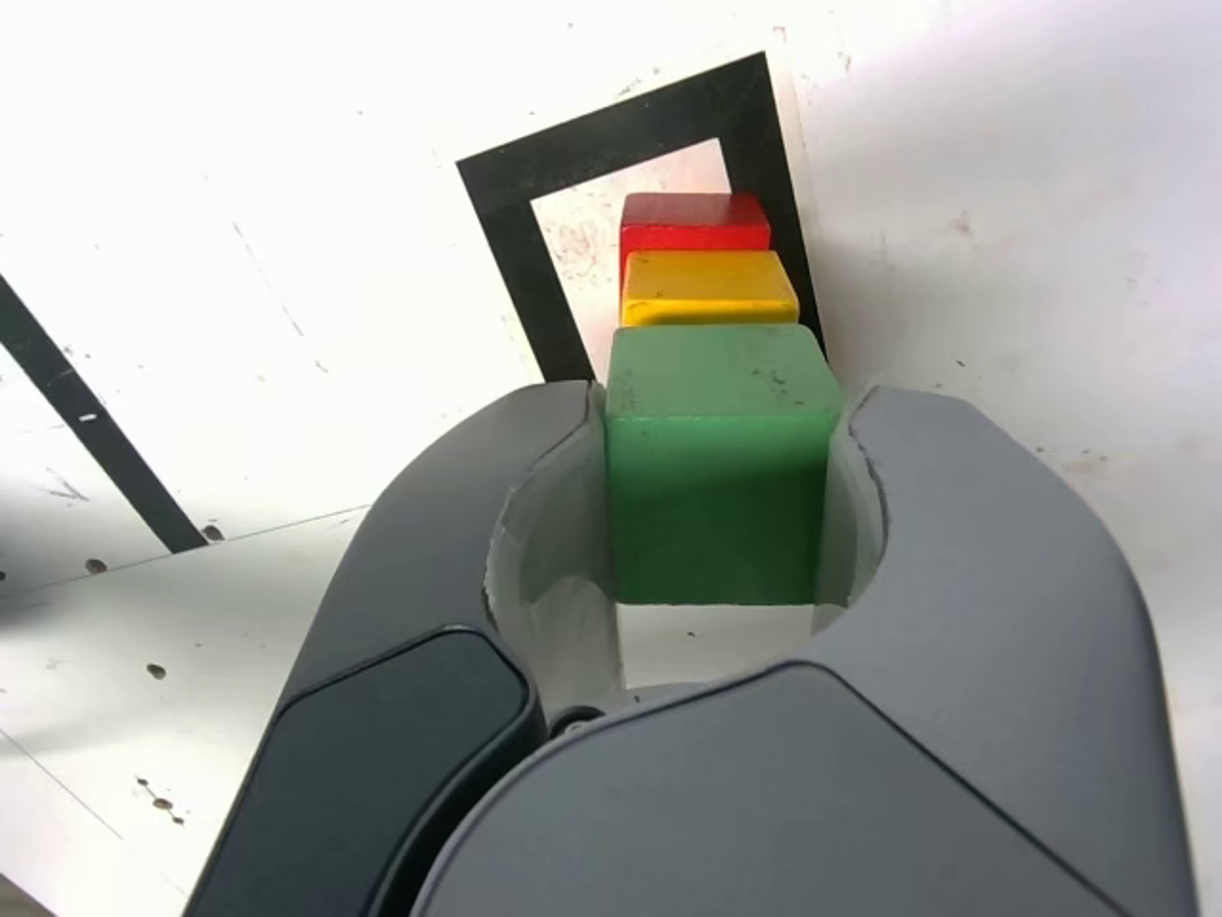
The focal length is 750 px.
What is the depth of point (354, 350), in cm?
26.8
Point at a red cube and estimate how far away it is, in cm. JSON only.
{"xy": [659, 220], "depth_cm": 20.3}
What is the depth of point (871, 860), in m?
0.049
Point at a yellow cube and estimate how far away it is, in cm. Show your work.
Location: (673, 287)
Edge pixels: (624, 288), (790, 285)
Size in pixels = √((790 - 624)² + (288 - 285)²) = 166 px
True size ≈ 3.9 cm
Depth = focal length · true size / size in pixels = 750 · 3.9 / 166 = 17.6 cm
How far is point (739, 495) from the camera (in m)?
0.117
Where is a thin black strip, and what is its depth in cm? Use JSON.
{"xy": [138, 478], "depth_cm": 30.4}
